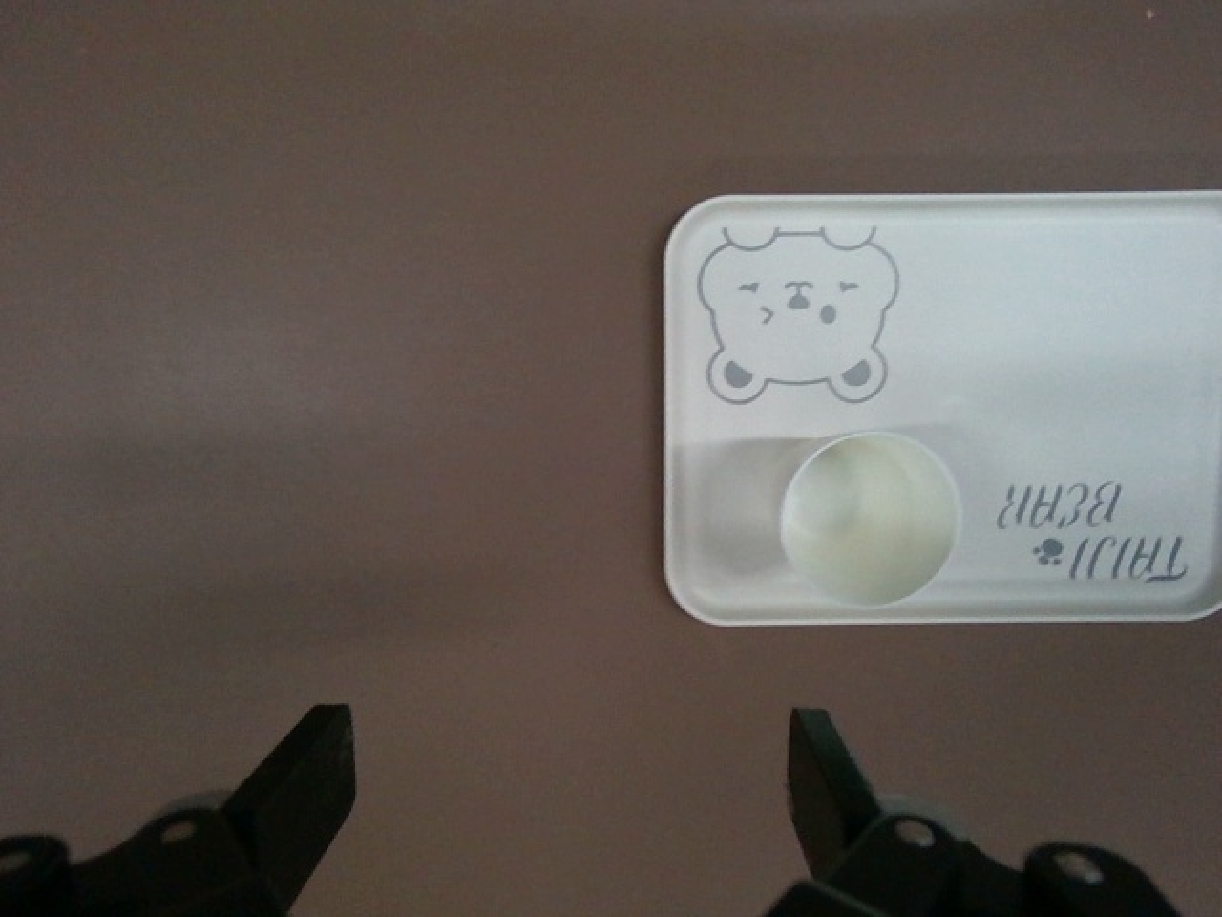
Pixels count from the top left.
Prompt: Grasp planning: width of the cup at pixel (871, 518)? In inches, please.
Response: Maybe 3.7 inches.

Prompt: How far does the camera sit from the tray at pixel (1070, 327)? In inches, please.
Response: Approximately 15.1 inches.

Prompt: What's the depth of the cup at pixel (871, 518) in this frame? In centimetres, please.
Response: The depth is 39.3 centimetres.

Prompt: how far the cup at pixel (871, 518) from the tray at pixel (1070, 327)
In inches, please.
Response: 5.6 inches or so.

